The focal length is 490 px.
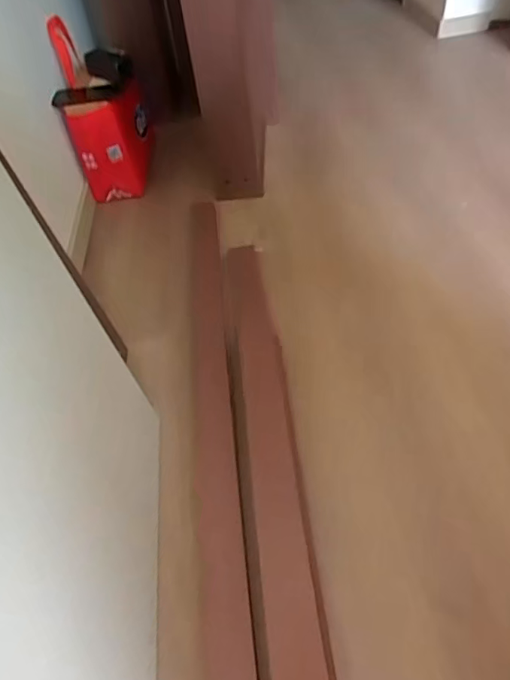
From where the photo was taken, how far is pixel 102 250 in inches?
54.14

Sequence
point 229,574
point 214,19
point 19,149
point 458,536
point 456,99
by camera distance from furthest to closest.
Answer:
point 456,99 → point 19,149 → point 214,19 → point 229,574 → point 458,536

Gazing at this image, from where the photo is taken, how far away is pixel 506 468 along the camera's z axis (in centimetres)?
66.9

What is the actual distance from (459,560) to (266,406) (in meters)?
0.340

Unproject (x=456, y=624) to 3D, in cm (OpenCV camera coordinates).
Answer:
(25.7, 36.2, 62.3)

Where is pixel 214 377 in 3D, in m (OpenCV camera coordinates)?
(-0.074, 0.067, 0.885)

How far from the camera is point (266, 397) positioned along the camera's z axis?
0.783 meters

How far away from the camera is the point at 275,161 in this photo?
1565 mm

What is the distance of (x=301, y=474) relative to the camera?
750mm

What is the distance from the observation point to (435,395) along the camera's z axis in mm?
777

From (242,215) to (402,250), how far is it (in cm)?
54.1

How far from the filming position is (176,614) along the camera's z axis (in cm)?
70.4

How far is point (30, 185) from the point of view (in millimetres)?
1303

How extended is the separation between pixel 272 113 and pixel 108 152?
484 millimetres

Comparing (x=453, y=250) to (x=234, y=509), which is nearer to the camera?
(x=234, y=509)

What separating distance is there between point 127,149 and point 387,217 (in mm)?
797

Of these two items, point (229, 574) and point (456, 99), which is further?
point (456, 99)

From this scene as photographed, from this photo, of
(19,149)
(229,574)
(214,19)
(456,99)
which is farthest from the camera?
(456,99)

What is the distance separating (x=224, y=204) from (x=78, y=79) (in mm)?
589

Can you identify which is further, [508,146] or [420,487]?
[508,146]

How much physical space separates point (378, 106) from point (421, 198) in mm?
293

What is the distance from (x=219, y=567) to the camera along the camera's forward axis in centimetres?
74.2

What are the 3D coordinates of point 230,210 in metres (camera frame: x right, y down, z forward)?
(-0.067, -0.352, 1.338)
